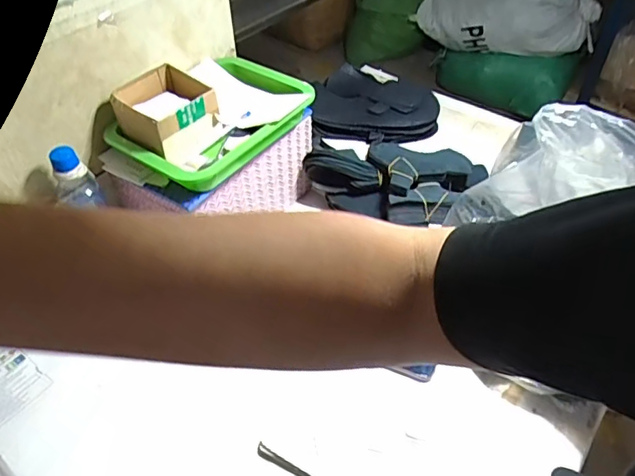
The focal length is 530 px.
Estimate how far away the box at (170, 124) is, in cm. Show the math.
Endpoints: (128, 138), (196, 79)
Physical span ≈ 12.0 cm
Apparent span = √((196 - 128)² + (138 - 79)²) = 90 px
Depth = focal length × physical span / apparent span = 530 × 12.0 / 90 = 70.7 cm
